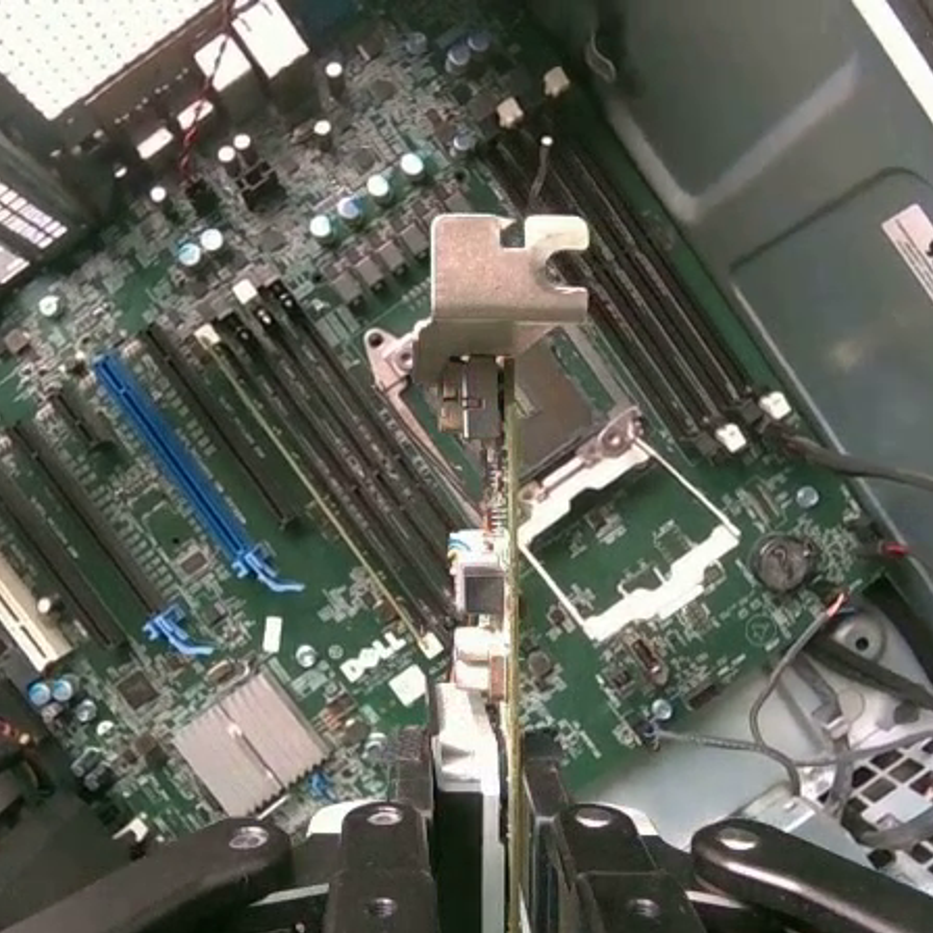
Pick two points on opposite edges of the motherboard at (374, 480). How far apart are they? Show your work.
Actual size: about 30.8 cm
Edges: (51, 727), (684, 246)
Size in pixels = sqrt((684 - 51)^2 + (727 - 246)^2) = 795 px
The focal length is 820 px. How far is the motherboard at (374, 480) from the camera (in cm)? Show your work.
Depth = focal length * actual size / size in pixels = 820 * 30.8 / 795 = 31.8 cm
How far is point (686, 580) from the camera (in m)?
0.27
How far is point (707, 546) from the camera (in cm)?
27.2
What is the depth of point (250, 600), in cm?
31.7
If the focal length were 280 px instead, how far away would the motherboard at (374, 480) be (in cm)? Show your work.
Depth = focal length * actual size / size in pixels = 280 * 30.8 / 795 = 10.8 cm
